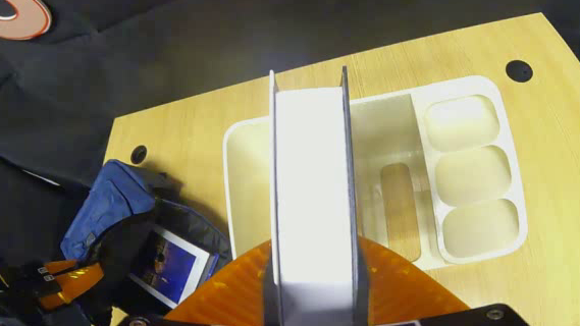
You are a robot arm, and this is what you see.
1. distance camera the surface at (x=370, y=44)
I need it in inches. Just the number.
22.9
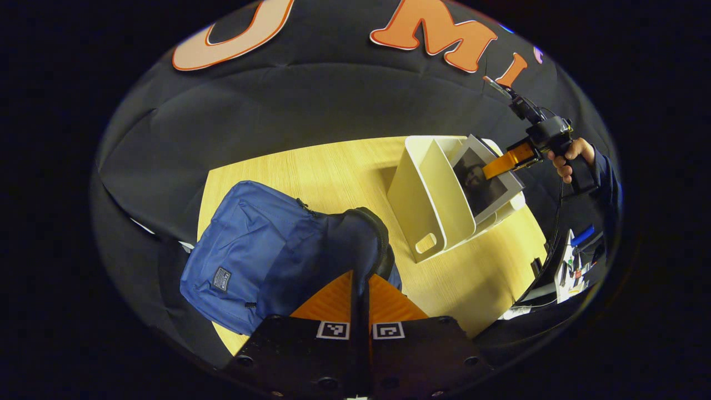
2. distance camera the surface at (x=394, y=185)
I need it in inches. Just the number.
16.7
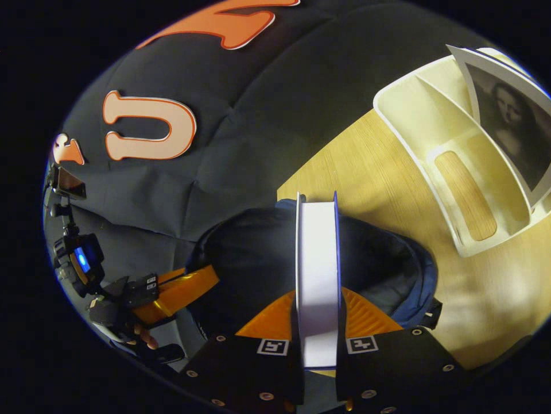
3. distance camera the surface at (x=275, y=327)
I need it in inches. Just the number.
3.4
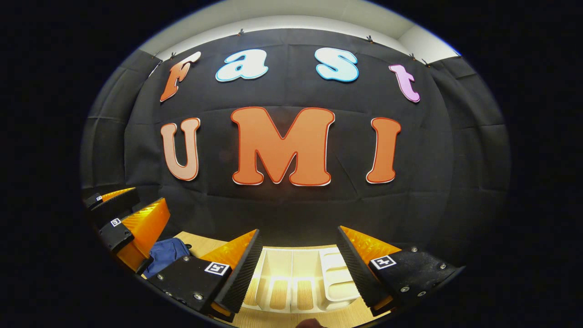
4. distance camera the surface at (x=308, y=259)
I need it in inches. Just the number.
14.7
